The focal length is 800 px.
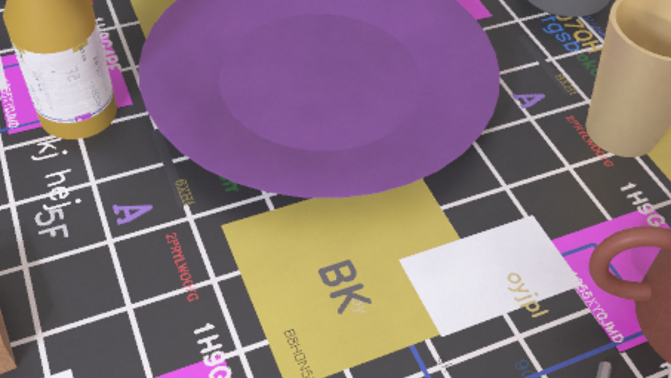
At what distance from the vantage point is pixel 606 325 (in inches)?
16.96

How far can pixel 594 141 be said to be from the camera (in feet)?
1.70

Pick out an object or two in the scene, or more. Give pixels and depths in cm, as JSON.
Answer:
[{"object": "cup", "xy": [648, 79], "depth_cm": 45.3}]

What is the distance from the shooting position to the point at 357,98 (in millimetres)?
532

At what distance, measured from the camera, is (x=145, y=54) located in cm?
53.0

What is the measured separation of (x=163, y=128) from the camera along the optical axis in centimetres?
48.7
